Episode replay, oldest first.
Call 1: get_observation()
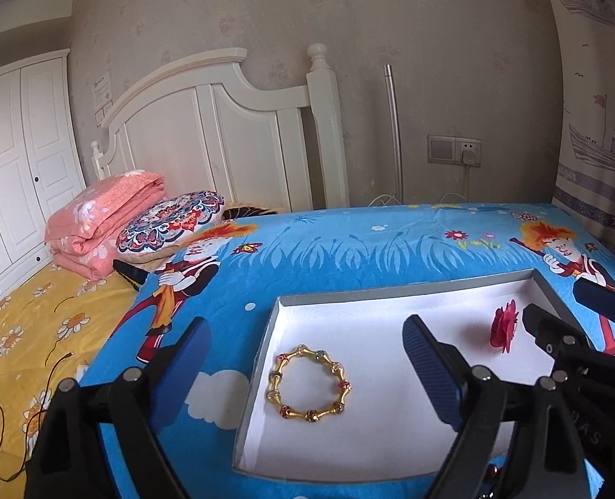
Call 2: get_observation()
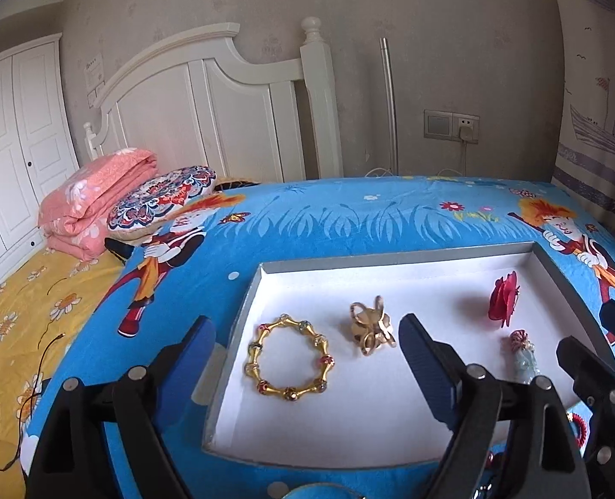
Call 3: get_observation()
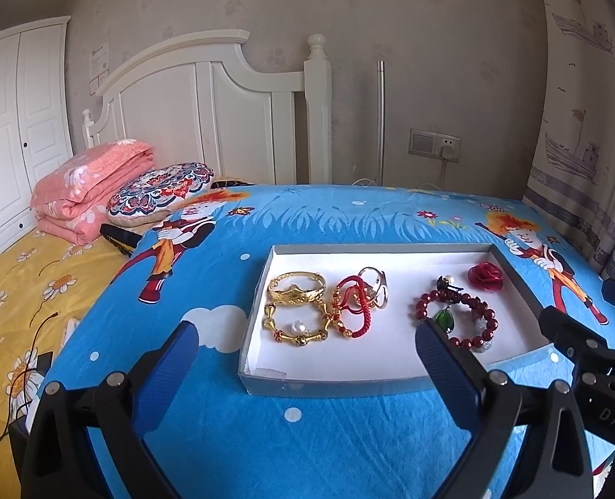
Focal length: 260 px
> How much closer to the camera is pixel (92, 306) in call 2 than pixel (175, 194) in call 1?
0.575 m.
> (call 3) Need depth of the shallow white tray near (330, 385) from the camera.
0.164 m.
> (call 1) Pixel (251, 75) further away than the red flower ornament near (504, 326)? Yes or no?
Yes.
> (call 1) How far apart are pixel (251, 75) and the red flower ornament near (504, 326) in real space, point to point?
0.970 m.
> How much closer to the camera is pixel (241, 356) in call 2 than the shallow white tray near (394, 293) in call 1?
0.068 m.
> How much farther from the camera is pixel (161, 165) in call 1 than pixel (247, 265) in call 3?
0.716 m.
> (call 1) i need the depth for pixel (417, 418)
0.152 m.
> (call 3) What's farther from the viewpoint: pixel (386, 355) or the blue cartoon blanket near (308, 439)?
Pixel (386, 355).
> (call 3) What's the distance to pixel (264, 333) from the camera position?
0.232 m.
